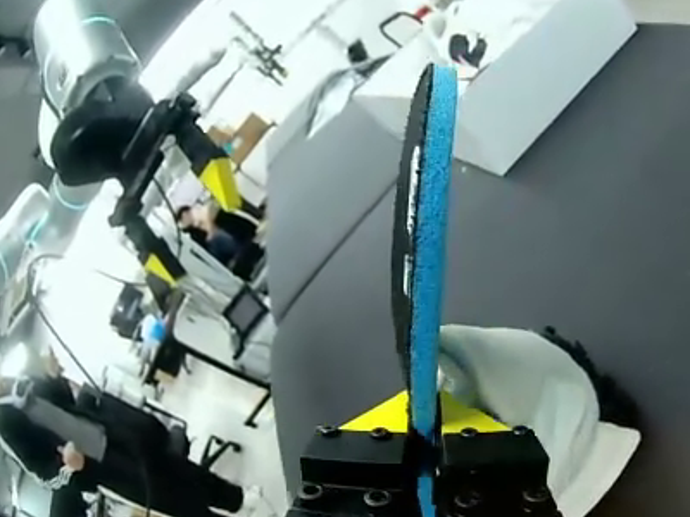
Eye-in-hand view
Query: What distance separates the insole at (421, 202) from the camera, in mm? Tell me briefly.
Result: 75 mm from the camera.
Query: Is pixel (525, 85) or pixel (264, 180) the nearer one? Tell me briefly.
Result: Should be pixel (525, 85).
Query: Compare pixel (169, 40) with pixel (328, 157): which one is closer to the camera? Tell me briefly.
Result: pixel (328, 157)
Query: Is pixel (271, 31) nearer the camera than pixel (635, 114) is?
Result: no
Query: Straight-line distance, pixel (328, 157) to the insole at (421, 202), in mm? Tell me briefly.
Result: It comes to 847 mm.
Query: Report the depth value at pixel (130, 143). Use mm. Tell me briefly.
Result: Roughly 262 mm.
